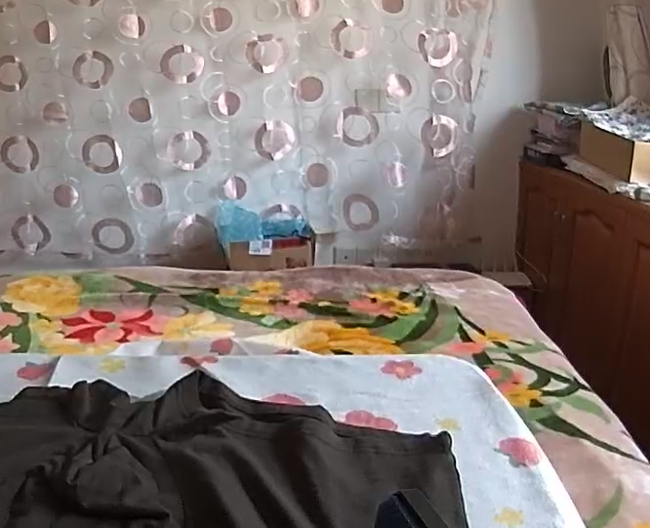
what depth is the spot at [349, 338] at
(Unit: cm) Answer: 130.1cm
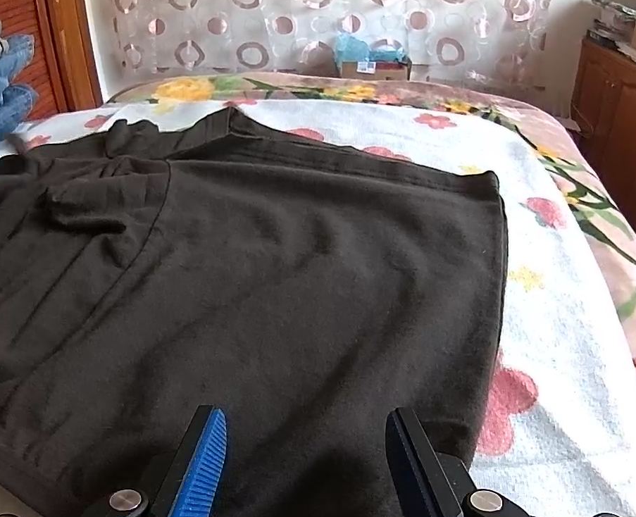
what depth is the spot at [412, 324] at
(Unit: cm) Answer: 15.0cm
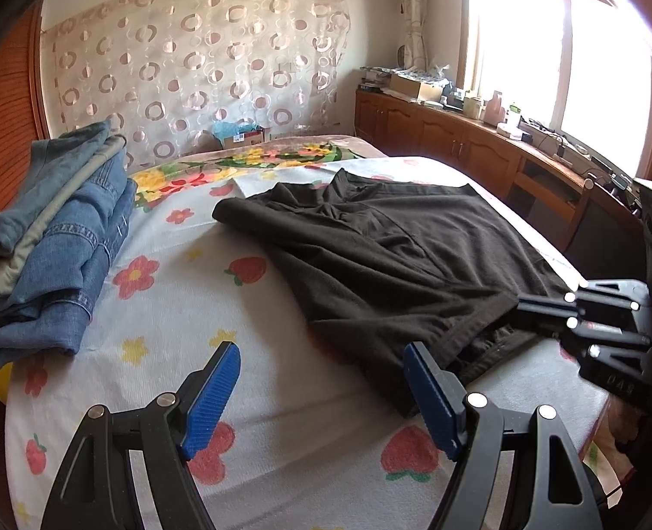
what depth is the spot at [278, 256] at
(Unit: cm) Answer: 23.1cm
